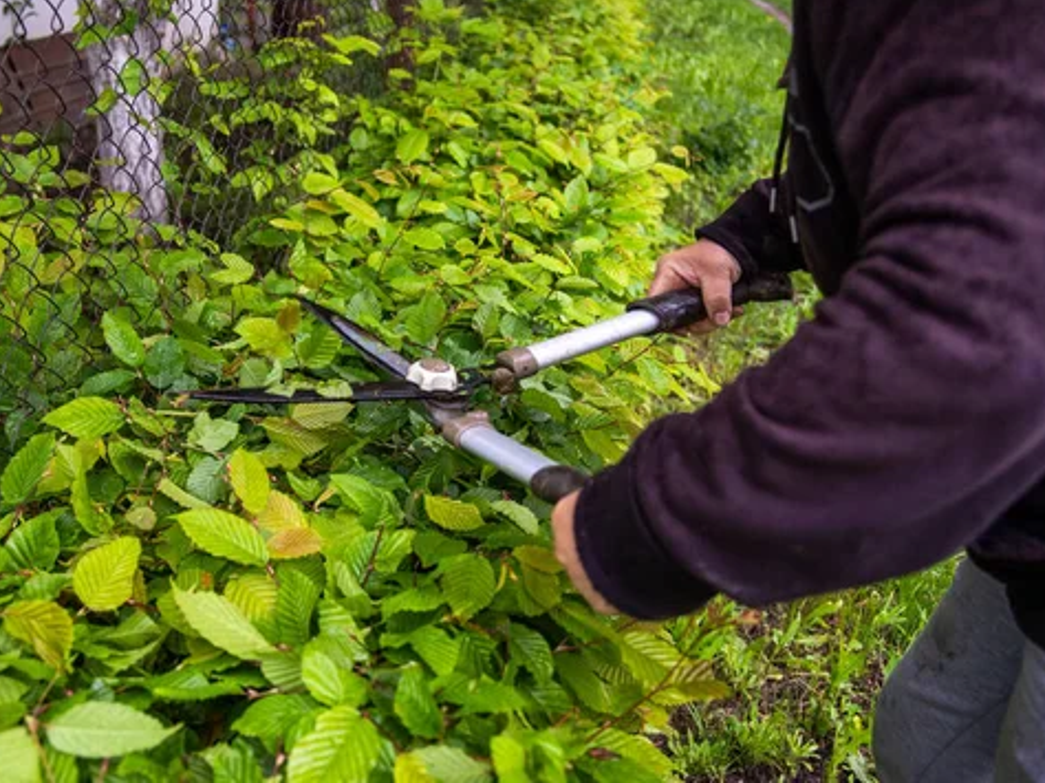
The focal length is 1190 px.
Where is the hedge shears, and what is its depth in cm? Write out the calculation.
Pixel: (501, 376)
Edge pixels: (188, 398), (792, 296)
Span in the image = sqrt((792 - 188)^2 + (398 - 296)^2) = 613 px
Real span ≈ 52.7 cm
Depth = focal length * real span / span in the image = 1190 * 52.7 / 613 = 102.3 cm
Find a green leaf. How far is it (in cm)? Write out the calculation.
Pixel: (104, 731)
Edge pixels: (47, 731), (177, 728)
Span in the image = sqrt((177 - 47)^2 + (731 - 728)^2) = 130 px
Real span ≈ 8.6 cm
Depth = focal length * real span / span in the image = 1190 * 8.6 / 130 = 78.7 cm
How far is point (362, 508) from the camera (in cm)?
103.6
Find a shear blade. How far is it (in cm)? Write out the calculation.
Pixel: (318, 398)
Edge pixels: (186, 395), (457, 393)
Span in the image = sqrt((457 - 186)^2 + (395 - 393)^2) = 271 px
Real span ≈ 23.5 cm
Depth = focal length * real span / span in the image = 1190 * 23.5 / 271 = 103.2 cm
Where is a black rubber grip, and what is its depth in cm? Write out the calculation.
Pixel: (693, 303)
Edge pixels: (629, 309), (792, 285)
Span in the image = sqrt((792 - 629)^2 + (309 - 285)^2) = 165 px
Real span ≈ 14.9 cm
Depth = focal length * real span / span in the image = 1190 * 14.9 / 165 = 107.5 cm
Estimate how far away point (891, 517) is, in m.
0.660
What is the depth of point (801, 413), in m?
0.669
